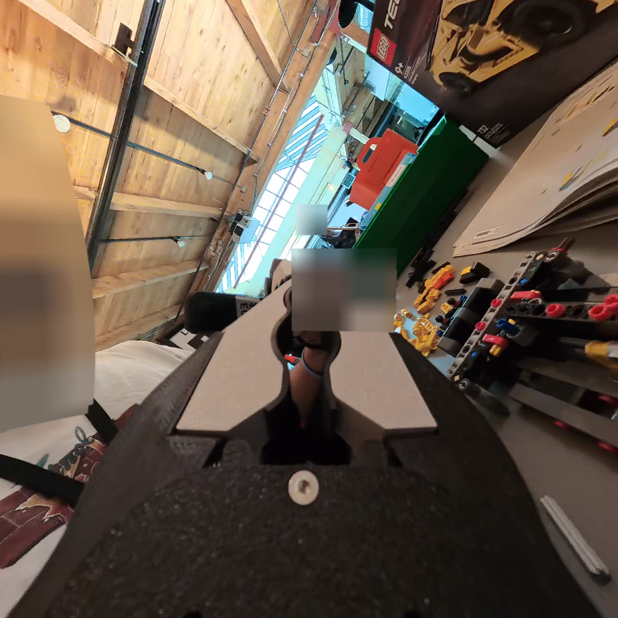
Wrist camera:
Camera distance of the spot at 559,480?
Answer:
~0.10m
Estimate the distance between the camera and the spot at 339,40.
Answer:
~4.35m
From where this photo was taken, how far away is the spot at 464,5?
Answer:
~0.28m
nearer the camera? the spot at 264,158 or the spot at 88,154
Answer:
the spot at 88,154
